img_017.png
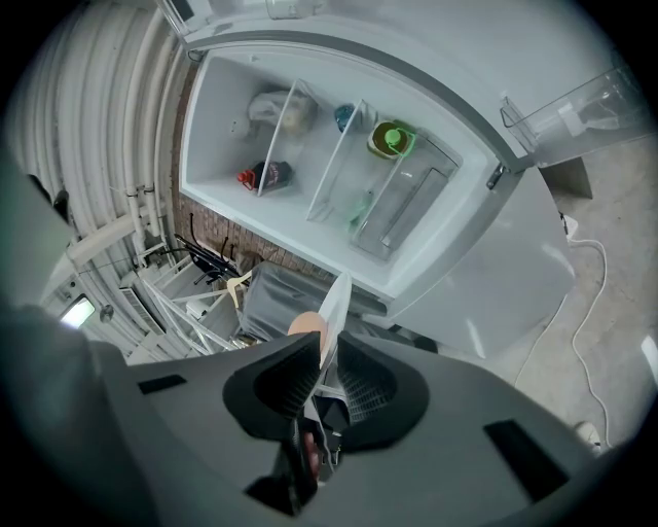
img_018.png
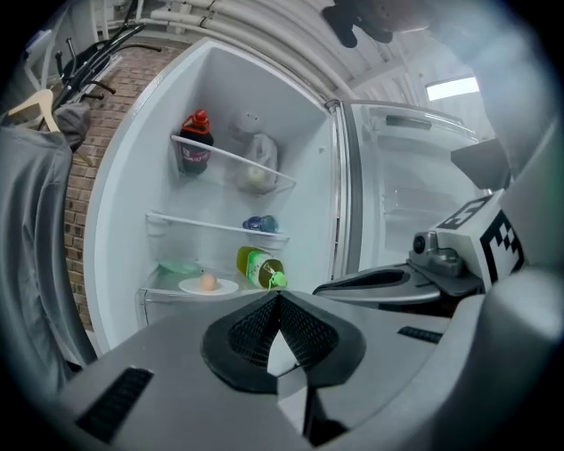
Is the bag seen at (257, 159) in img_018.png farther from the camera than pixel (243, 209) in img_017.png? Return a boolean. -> true
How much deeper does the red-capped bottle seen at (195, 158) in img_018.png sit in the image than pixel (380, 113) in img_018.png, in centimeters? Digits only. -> 10.9
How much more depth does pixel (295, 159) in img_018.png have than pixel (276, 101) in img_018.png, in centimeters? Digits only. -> 15.4
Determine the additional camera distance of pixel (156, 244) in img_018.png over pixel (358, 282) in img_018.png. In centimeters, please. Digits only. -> 19.5
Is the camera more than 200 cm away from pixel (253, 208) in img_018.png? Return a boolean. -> false
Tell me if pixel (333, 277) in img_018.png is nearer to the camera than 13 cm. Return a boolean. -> false
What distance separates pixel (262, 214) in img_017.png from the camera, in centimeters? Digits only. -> 45.2
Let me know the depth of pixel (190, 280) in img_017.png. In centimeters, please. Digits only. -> 117.0
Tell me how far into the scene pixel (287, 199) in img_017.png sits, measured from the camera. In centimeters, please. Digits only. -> 60.6
